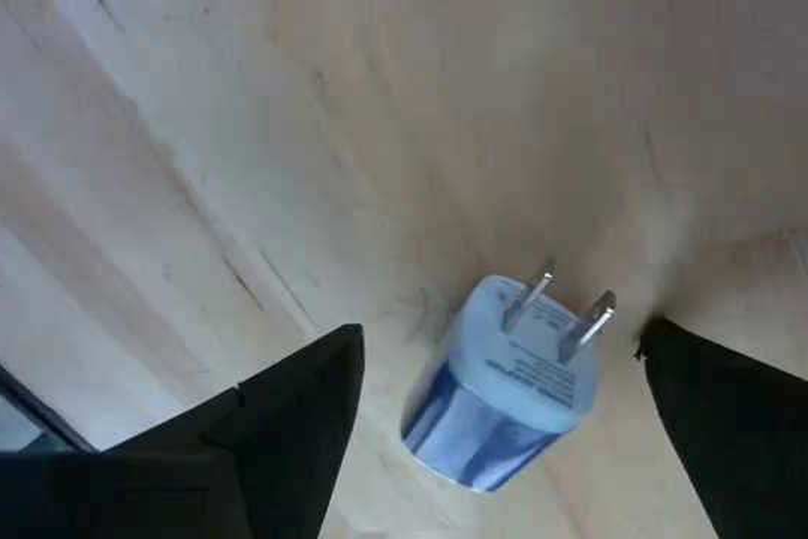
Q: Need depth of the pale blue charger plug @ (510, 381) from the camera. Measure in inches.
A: 3.1 inches
